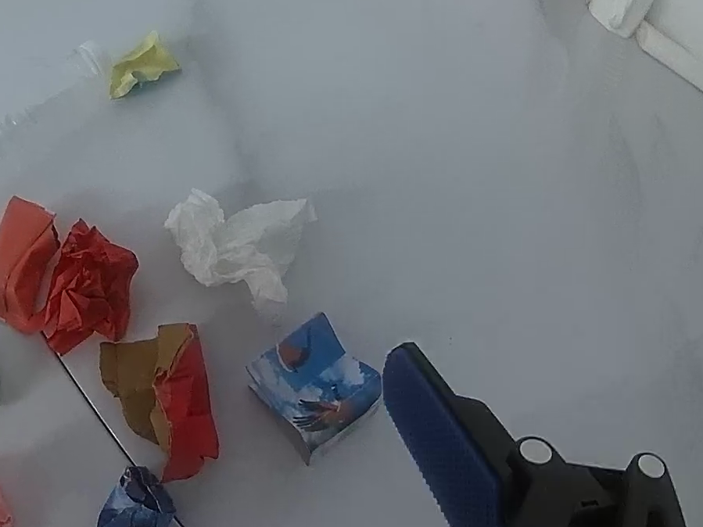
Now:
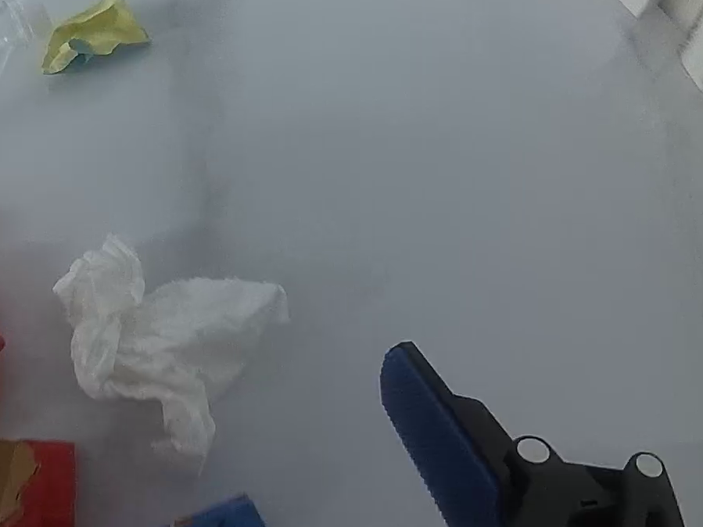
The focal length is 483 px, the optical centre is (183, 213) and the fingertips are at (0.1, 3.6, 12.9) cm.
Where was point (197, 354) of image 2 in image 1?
[267, 245]
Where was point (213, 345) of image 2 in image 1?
[275, 237]
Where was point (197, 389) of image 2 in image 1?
[272, 266]
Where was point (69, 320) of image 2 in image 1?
[178, 243]
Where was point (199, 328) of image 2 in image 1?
[264, 228]
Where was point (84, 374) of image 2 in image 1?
[199, 270]
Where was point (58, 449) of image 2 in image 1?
[189, 328]
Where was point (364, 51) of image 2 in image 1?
[331, 52]
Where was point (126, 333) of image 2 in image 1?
[218, 243]
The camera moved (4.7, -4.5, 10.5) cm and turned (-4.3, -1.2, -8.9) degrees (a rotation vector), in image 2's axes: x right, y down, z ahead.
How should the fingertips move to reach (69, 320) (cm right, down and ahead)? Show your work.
Match in image 1: (178, 243)
Lens distortion: small
Without the rotation = (178, 243) rotated by (4.3, 1.2, 8.9) degrees = (186, 207)
Disparity in x = 186 - 69 = 117 px
Pixels from centre = 186 - 183 = 3 px
Depth = (focal length * move right - pixels from centre * move ahead) / disparity = (483 * 4.7 - 3 * 10.5) / 117 = (2270.1 - 31.5) / 117 = 2238.6 / 117 = 19.1 cm
Right of the camera ≈ -4.7 cm
Down from the camera ≈ 4.4 cm
Offset = (right, down, depth) - fingertips = (-4.7, 4.4, 19.1) - (0.1, 3.6, 12.9) = (-4.8, 0.8, 6.2) cm
Between the fingers? no
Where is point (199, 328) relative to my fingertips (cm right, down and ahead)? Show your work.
Match in image 1: (264, 228)
Lens distortion: small
Without the rotation = (264, 228) rotated by (4.3, 1.2, 8.9) degrees = (274, 205)
Disparity in y = 205 - 328 = -123 px
Pixels from centre = 205 - 213 = -8 px
Depth = (focal length * move down - pixels from centre * move ahead) / disparity = (483 * (-4.5) - (-8) * 10.5) / (-123) = (-2173.5 - (-84)) / (-123) = -2089.5 / (-123) = 17.0 cm
Right of the camera = (x - centre x) * depth / focal length = (199 - 183) * 17.0 / 483 = 0.6 cm
Down from the camera = (y - centre y) * depth / focal length = (328 - 213) * 17.0 / 483 = 4.0 cm
Offset = (right, down, depth) - fingertips = (0.6, 4.0, 17.0) - (0.1, 3.6, 12.9) = (0.5, 0.4, 4.1) cm
Between the fingers? no
